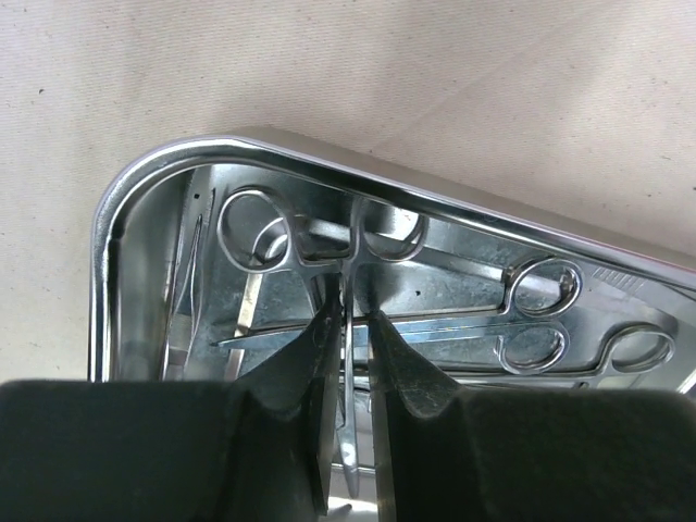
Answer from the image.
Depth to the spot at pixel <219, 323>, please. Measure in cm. 15.4 centimeters
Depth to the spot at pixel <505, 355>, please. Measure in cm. 16.9 centimeters
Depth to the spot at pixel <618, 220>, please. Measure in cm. 14.4 centimeters
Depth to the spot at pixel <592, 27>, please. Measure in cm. 11.4 centimeters
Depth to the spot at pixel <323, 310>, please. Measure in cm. 13.9 centimeters
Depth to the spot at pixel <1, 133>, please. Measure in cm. 11.8 centimeters
